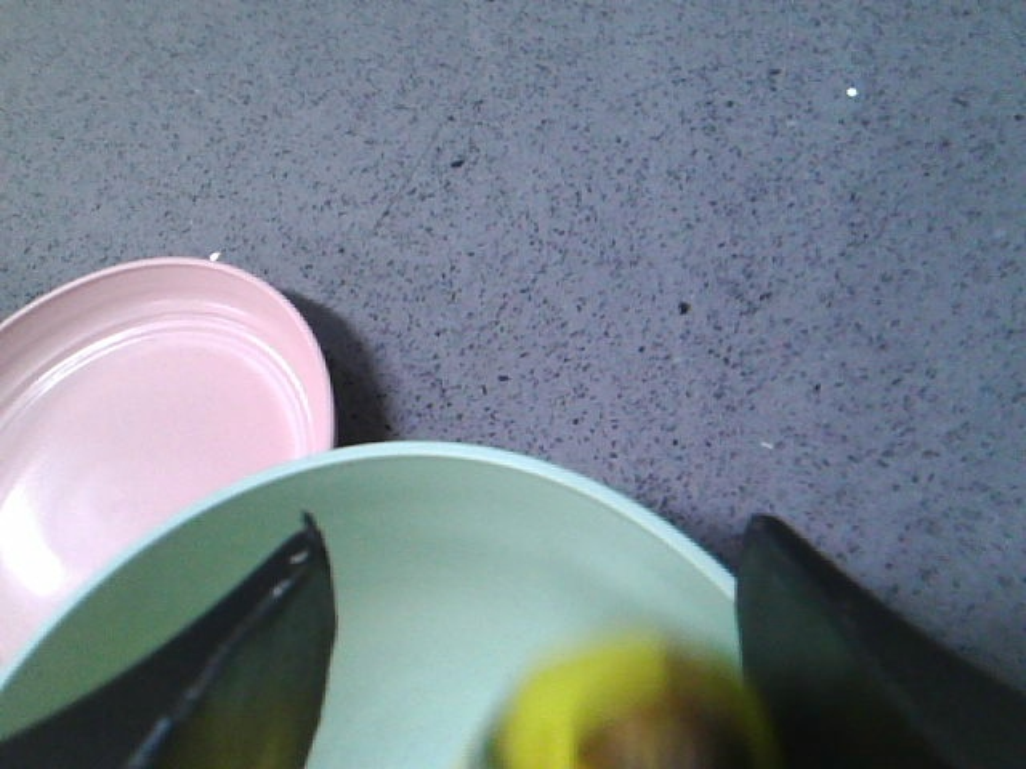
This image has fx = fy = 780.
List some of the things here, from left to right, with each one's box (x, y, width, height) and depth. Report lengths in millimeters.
- pink plate: [0, 258, 333, 410], 322 mm
- light green plate: [0, 442, 737, 327], 201 mm

